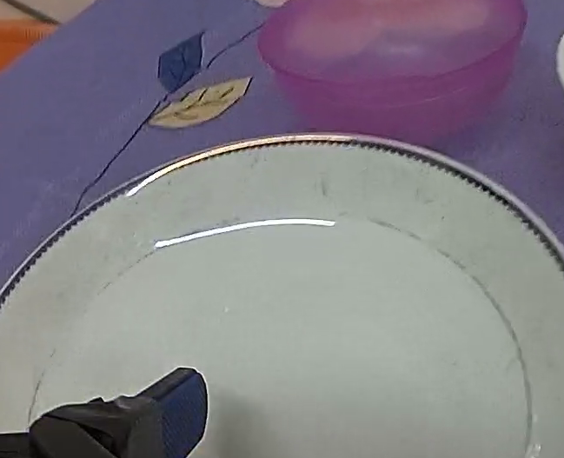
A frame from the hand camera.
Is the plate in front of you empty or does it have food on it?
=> The visible part of the plate is empty.
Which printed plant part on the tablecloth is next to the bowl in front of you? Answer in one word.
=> Leaf
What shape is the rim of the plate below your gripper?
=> The plate's rim is curved and rounded.
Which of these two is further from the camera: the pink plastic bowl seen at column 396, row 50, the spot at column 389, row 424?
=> pink plastic bowl seen at column 396, row 50
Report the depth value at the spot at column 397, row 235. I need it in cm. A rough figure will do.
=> 17
